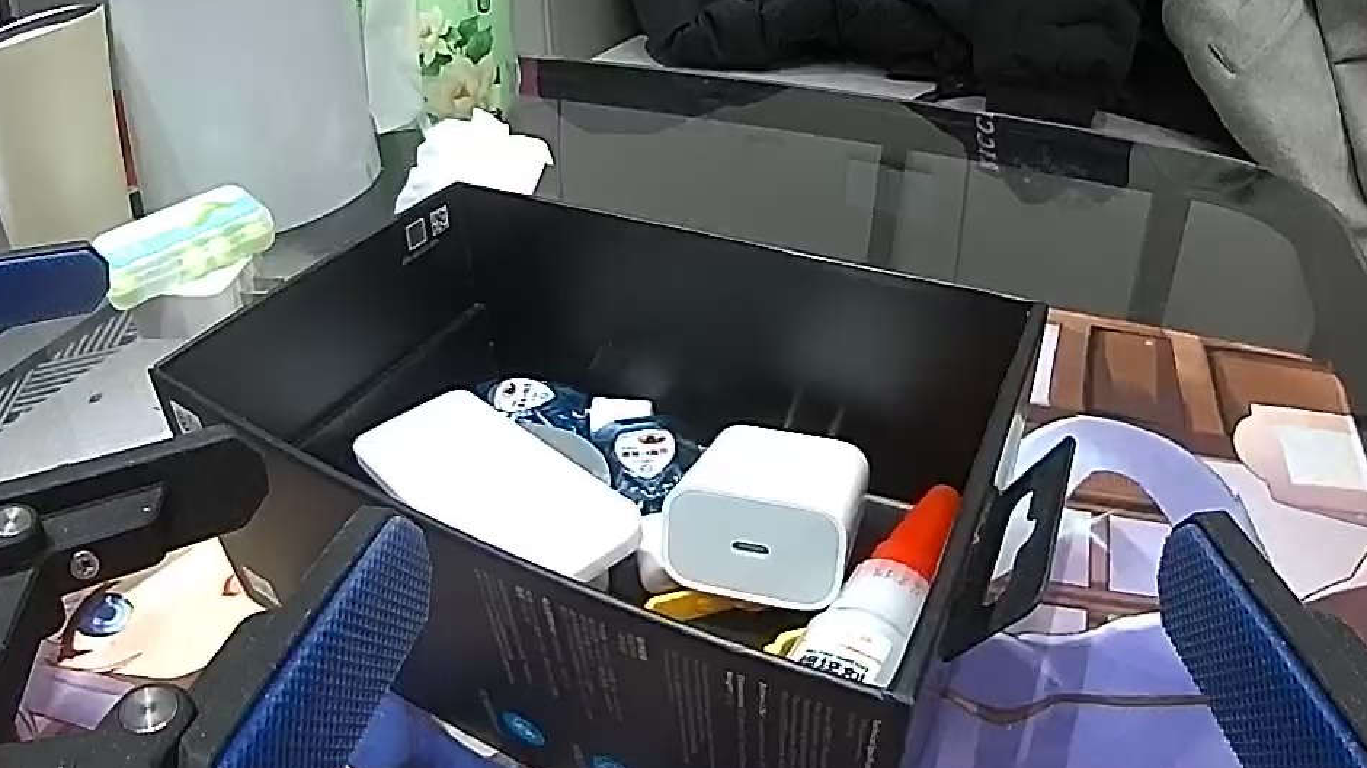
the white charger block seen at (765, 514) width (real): 0.042 meters
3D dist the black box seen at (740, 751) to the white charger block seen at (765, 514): 0.071 meters
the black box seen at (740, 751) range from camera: 0.125 meters
